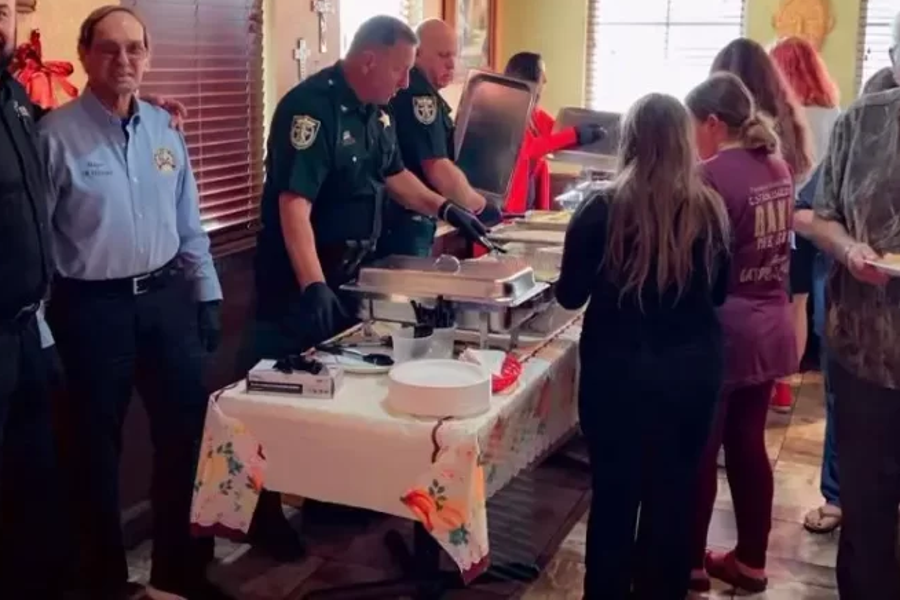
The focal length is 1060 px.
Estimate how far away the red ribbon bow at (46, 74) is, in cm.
242.8
